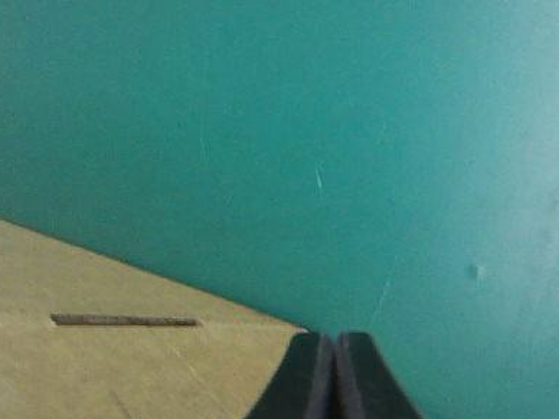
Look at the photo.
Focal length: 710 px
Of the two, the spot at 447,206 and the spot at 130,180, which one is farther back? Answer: spot at 130,180
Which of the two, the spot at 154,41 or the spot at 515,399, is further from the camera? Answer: spot at 154,41
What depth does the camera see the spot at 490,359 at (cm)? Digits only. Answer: 25.3
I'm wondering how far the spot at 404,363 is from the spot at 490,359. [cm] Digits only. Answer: 3.4
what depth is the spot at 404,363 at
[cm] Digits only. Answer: 27.1
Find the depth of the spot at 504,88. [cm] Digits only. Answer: 26.0
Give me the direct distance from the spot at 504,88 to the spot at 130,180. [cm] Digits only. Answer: 18.7
